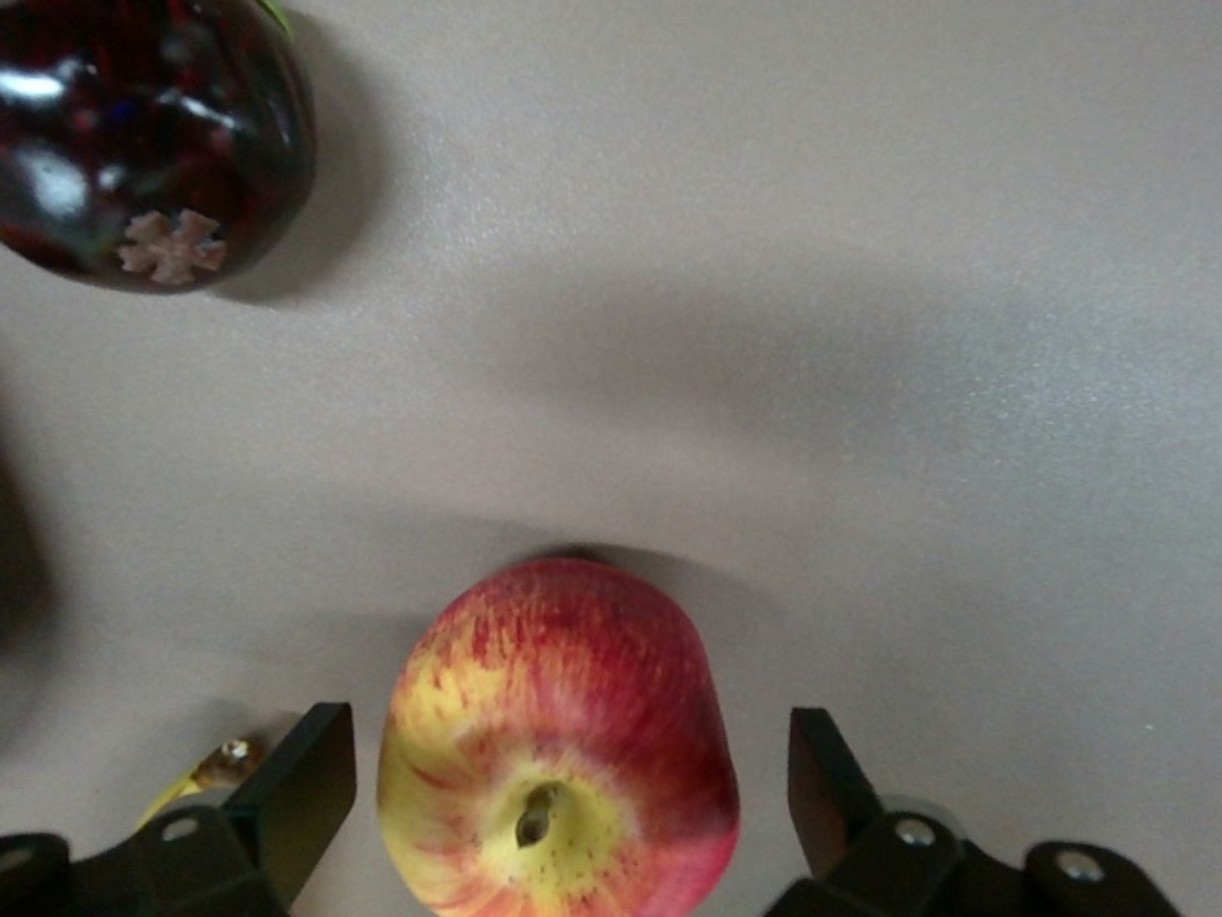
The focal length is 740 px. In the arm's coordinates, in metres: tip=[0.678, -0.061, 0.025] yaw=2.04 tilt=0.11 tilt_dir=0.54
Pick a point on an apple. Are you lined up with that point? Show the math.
Apple: pixel (558, 782)
Where the gripper would land: (570, 746)
Gap right in the image: about 0.000 m
Gap up in the image: about 0.015 m (measured in the arm's xy plane; from this camera angle, the point appears below the landing spot)
Image right, in the arm's axes = (cos(yaw), sin(yaw)) = (cos(2.04), sin(2.04)) = (-0.452, 0.892)
Image up, in the arm's axes = (-sin(yaw), cos(yaw)) = (-0.892, -0.452)
Move = gap right * image right + gap up * image up = 0.000 * (-0.452, 0.892) + 0.015 * (-0.892, -0.452) = (-0.013, -0.007) m
New position = tip + move = (0.678, -0.061) + (-0.013, -0.007) = (0.665, -0.068) m
Distance to move = sqrt((-0.013)^2 + (-0.007)^2) = 0.015 m
Lined up (within 0.02 m)? 0.015 < 0.02, so yes
